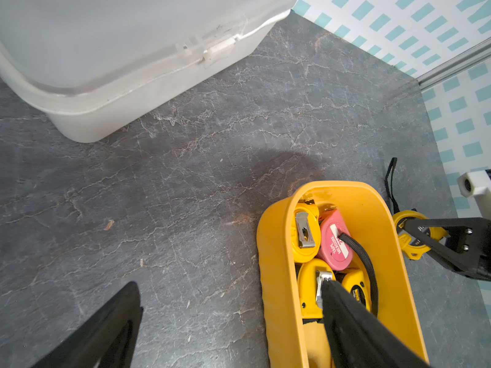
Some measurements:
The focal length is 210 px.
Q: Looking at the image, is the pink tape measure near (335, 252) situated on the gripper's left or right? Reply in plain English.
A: The side of the gripper that the pink tape measure near (335, 252) is on is the right.
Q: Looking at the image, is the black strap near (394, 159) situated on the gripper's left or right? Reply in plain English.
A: The side of the gripper that the black strap near (394, 159) is on is the right.
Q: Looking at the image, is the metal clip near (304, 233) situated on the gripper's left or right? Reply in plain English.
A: The side of the gripper that the metal clip near (304, 233) is on is the right.
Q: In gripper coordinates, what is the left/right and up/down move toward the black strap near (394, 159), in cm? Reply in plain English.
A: The sideways and vertical offset from the gripper's axis to the black strap near (394, 159) is 32 cm right and 6 cm down.
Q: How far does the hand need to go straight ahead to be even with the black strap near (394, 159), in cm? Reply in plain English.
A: Depth-wise, along the approach, the black strap near (394, 159) lies in front of the fingers by 31 cm.
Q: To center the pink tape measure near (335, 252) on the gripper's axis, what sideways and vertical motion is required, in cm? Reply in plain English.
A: Aligning the claw with the pink tape measure near (335, 252) in the gripper's frame takes 13 cm right and 9 cm down.
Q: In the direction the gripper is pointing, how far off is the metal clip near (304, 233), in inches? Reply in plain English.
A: The axial distance from the jaws to the metal clip near (304, 233) is 4 in.
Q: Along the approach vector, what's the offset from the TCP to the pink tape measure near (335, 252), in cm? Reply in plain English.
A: Along the tool axis, the pink tape measure near (335, 252) sits beyond the tool tip by 12 cm.
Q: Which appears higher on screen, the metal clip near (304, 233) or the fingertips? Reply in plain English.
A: The metal clip near (304, 233) is higher in the photo.
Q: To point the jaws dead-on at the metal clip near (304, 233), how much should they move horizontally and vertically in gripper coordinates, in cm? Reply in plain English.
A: The alignment correction needed for the metal clip near (304, 233) in the gripper frame is 8 cm right and 6 cm down.
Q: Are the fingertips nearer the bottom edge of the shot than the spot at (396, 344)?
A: No.
